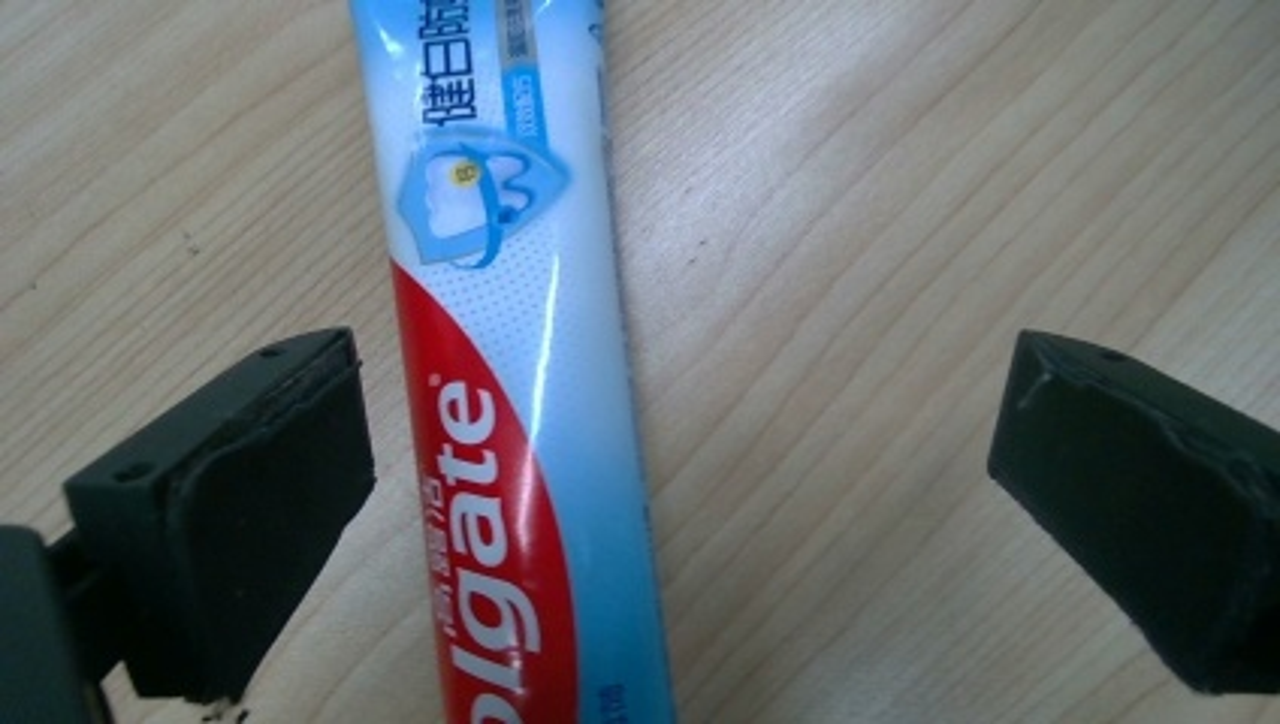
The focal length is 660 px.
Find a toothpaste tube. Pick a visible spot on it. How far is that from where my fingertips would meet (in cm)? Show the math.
Where the fingertips would meet: at (698, 373), depth ≈ 11.2 cm
Toothpaste tube: at (517, 396), depth ≈ 10.7 cm
Ahead = object depth - fingertip depth = 10.7 - 11.2 = -0.5 cm
Right of the fingertips ≈ -3.0 cm
Down from the fingertips ≈ 0.4 cm
Straight-line distance = √(ahead² + right² + down²) = √((-0.5)² + (-3.0)² + 0.4²) = 3.1 cm
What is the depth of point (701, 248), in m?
0.140
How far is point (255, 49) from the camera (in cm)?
14.9
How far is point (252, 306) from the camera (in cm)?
14.0
